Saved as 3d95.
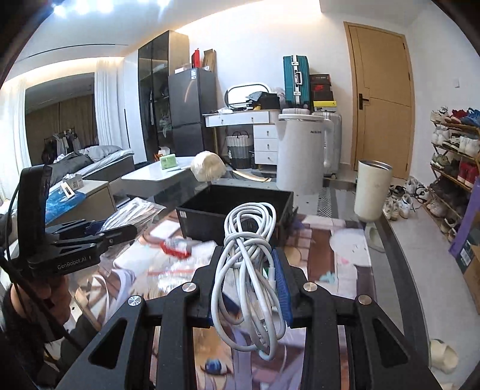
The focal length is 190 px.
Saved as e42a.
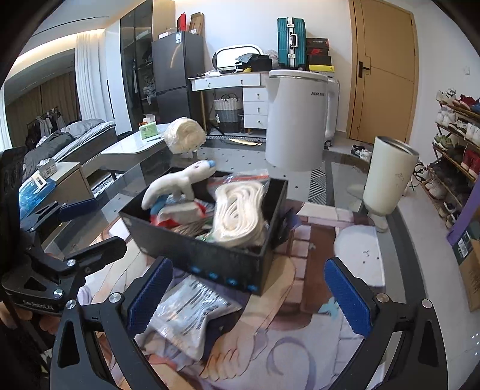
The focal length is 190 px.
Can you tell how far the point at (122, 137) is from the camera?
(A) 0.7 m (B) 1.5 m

(B) 1.5 m

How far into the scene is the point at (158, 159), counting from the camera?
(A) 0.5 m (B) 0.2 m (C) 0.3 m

(A) 0.5 m

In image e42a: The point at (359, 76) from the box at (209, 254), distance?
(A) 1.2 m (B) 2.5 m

(B) 2.5 m

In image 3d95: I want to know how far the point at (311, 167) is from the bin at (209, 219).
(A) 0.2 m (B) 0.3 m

(B) 0.3 m

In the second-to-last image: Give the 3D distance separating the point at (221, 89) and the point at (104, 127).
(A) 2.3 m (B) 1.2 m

(A) 2.3 m

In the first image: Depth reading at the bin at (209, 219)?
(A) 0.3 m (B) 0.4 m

(A) 0.3 m

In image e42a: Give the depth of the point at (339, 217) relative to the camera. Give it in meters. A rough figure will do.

0.3 m

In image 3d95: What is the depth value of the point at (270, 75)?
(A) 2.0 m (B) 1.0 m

(A) 2.0 m

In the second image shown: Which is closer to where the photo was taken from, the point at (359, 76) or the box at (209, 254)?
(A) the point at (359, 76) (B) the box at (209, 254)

(B) the box at (209, 254)

